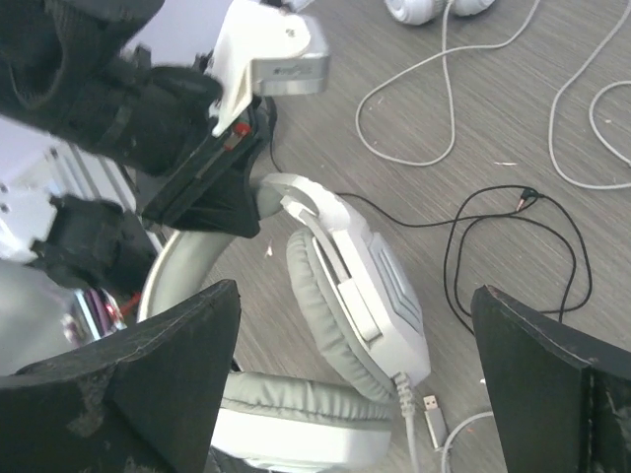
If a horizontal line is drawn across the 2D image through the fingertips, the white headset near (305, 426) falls below it.
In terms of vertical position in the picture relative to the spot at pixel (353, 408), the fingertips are further up.
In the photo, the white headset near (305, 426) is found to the left of the gripper.
